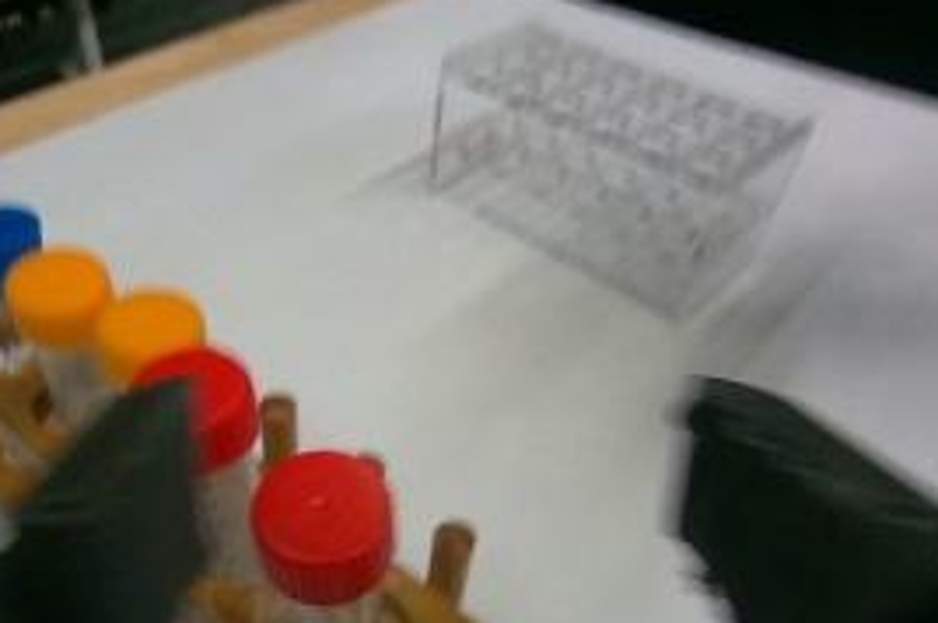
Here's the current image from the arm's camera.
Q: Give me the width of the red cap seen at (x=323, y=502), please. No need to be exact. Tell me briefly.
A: About 2 cm, judging by the image.
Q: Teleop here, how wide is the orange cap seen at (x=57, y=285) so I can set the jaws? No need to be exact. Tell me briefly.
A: Looks like 2 cm.
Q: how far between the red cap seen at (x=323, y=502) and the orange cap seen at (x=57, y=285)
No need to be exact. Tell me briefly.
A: roughly 8 cm
